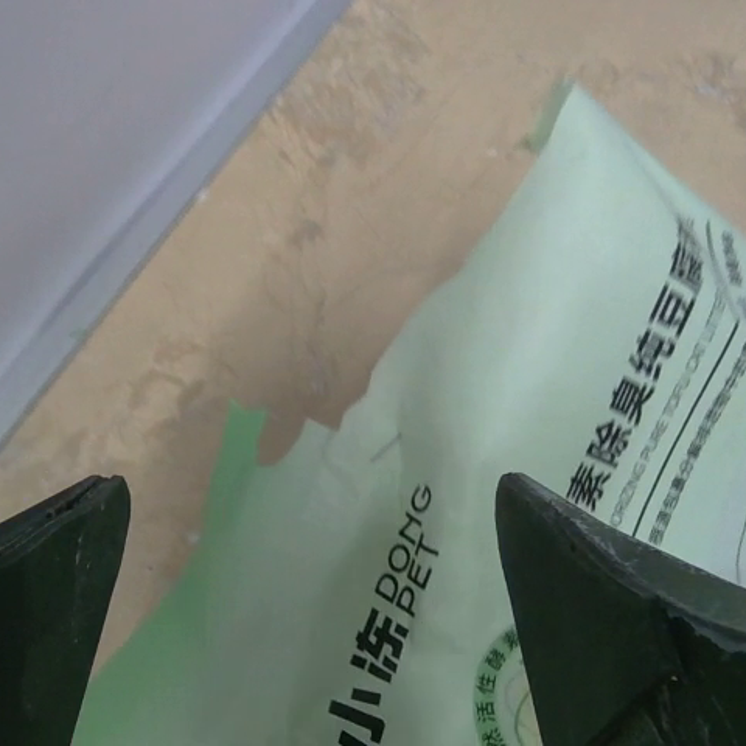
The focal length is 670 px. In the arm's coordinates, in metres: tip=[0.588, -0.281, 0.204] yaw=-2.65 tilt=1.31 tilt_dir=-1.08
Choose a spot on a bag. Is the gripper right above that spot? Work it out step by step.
Bag: pixel (616, 364)
Going straight down, the gripper lands at: (313, 535)
Offset right in the picture ≈ 0.081 m
Offset up in the picture ≈ 0.039 m
Picture right, in the arm's axes = (cos(yaw), sin(yaw)) = (cos(-2.65), sin(-2.65)) = (-0.882, -0.472)
Picture up, in the arm's axes = (-sin(yaw), cos(yaw)) = (0.472, -0.882)
Move = offset right * picture right + offset up * picture up = 0.081 * (-0.882, -0.472) + 0.039 * (0.472, -0.882) = (-0.053, -0.073) m
Goal = tip + move = (0.588, -0.281) + (-0.053, -0.073) = (0.535, -0.354) m
Distance to move = sqrt((-0.053)^2 + (-0.073)^2) = 0.090 m
Lined up (within 0.02 m)? 0.090 >= 0.02, so no
